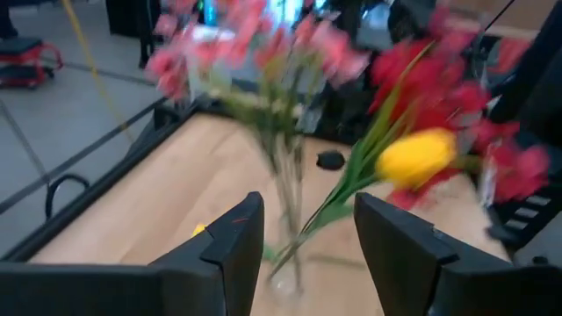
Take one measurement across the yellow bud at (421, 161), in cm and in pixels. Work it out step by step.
Real size ≈ 3.2 cm
Endpoints: (403, 137), (432, 176)
Apparent size = √((432 − 403)² + (176 − 137)²) = 49 px
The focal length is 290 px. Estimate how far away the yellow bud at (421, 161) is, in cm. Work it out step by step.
Distance = focal length × real size / apparent size = 290 × 3.2 / 49 = 18.9 cm
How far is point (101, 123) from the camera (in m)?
2.193
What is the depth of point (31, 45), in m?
2.370
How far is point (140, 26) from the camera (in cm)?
311.6
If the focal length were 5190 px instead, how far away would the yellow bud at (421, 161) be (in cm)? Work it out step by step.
Distance = focal length × real size / apparent size = 5190 × 3.2 / 49 = 338.9 cm
